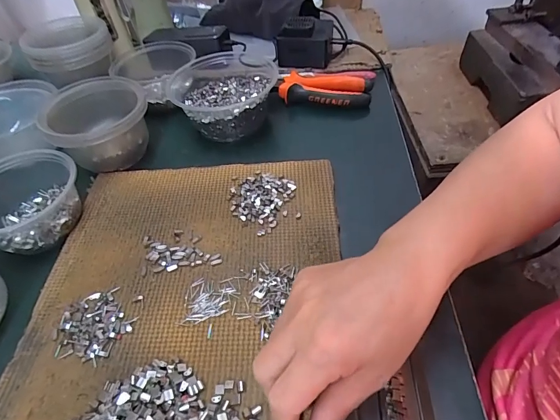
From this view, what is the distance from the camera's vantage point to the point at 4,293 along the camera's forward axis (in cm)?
32.6

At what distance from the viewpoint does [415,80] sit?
552mm

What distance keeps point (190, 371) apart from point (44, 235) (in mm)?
205

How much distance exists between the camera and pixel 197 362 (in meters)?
0.272

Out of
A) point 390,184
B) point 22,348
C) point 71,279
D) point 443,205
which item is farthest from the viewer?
point 390,184

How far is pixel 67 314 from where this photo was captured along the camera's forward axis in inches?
11.92

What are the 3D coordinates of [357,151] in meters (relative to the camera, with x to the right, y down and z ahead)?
(0.100, -0.075, 0.468)

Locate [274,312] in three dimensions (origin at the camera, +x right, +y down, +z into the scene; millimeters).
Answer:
(-4, 80, 286)

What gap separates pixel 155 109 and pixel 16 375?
1.118 ft

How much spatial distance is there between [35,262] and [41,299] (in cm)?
4.7

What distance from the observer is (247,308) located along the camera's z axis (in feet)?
0.968

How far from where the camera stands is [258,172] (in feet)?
1.312

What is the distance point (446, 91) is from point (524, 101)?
120 mm

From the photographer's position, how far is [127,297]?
314 mm

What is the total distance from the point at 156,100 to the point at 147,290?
29.2 cm

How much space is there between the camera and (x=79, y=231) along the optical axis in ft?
1.212

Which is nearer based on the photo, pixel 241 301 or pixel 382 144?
pixel 241 301

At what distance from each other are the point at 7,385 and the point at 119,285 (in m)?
0.102

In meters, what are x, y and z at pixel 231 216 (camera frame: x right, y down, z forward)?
(-0.048, 0.006, 0.365)

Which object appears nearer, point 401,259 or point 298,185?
point 401,259

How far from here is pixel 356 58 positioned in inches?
21.84

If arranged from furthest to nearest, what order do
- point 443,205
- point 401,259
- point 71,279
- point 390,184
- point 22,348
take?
1. point 390,184
2. point 71,279
3. point 22,348
4. point 443,205
5. point 401,259

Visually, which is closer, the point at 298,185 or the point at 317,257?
the point at 317,257
